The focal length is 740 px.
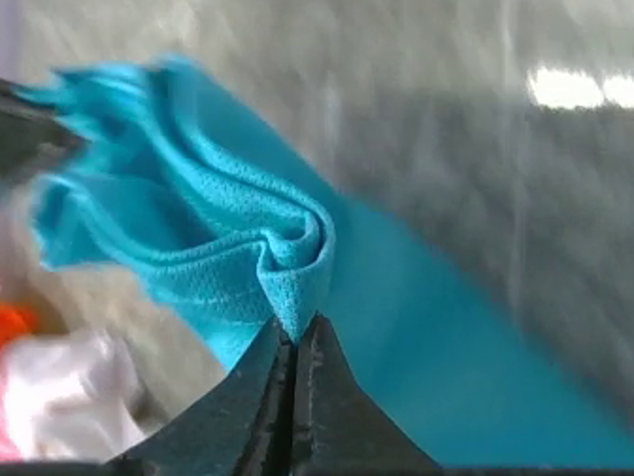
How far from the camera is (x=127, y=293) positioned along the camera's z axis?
0.535 metres

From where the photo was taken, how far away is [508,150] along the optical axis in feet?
0.879

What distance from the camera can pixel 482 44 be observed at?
0.900 feet

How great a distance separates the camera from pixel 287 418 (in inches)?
3.85

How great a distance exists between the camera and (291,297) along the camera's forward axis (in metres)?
0.135

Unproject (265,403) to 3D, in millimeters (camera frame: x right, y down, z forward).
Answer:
(-7, 21, 97)

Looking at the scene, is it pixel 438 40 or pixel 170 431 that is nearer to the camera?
pixel 170 431

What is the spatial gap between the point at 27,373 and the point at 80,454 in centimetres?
9.6

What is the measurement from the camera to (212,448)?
8.1cm

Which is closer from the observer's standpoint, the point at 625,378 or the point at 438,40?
the point at 625,378

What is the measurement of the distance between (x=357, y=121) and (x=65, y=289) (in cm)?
39.6

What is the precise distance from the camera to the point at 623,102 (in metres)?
0.232

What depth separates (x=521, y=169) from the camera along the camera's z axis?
264mm

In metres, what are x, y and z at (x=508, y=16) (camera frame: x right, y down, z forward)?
(0.069, -0.079, 0.264)

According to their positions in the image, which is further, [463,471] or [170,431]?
[170,431]

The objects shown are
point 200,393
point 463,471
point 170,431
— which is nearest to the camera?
point 463,471

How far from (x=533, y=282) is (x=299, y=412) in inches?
7.34

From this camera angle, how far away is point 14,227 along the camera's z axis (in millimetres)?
735

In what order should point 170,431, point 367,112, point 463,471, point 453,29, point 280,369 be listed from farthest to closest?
point 367,112
point 453,29
point 280,369
point 170,431
point 463,471

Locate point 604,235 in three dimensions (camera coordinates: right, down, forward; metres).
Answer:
(0.094, -0.001, 0.240)

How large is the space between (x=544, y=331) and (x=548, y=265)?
0.024 m

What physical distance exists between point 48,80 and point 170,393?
309mm

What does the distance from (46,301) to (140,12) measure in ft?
1.001
